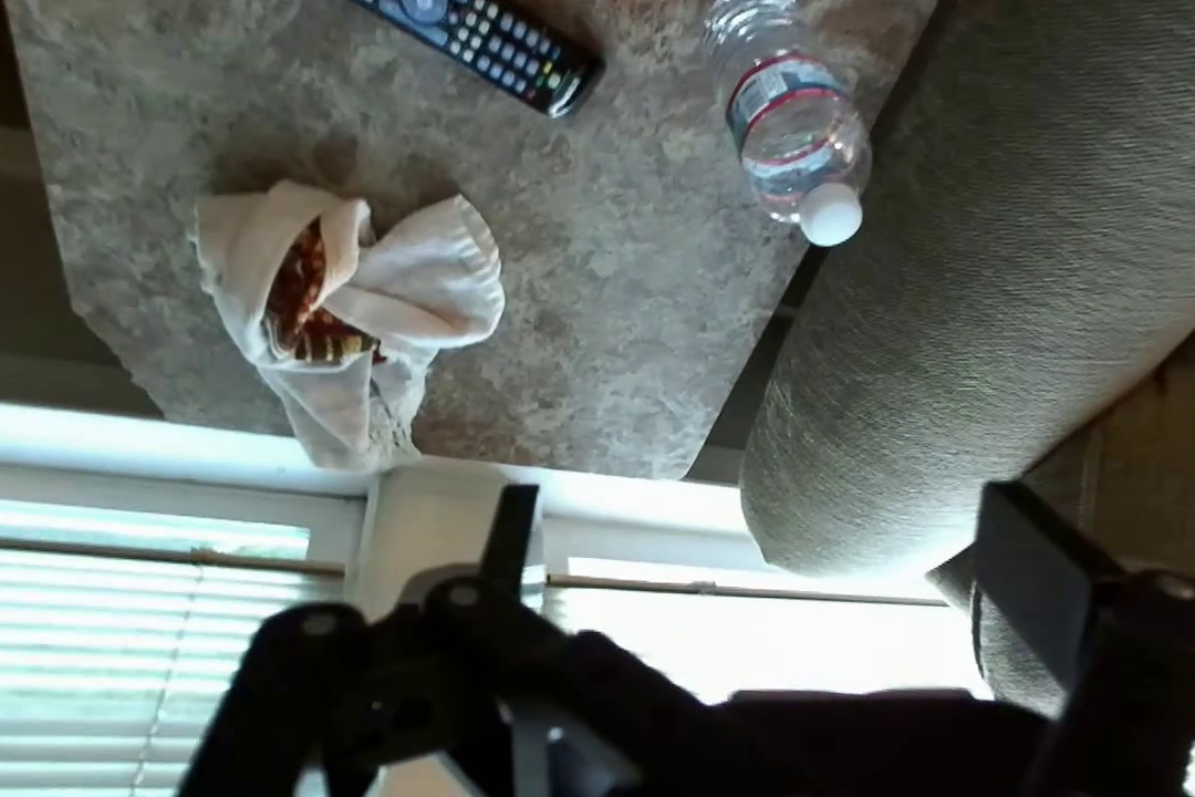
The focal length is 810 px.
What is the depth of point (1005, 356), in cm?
48.6
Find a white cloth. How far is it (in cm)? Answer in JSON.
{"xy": [412, 289], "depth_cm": 59.3}
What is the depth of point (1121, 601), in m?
0.11
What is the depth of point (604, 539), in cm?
97.6
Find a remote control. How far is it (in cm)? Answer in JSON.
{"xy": [500, 42], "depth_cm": 46.3}
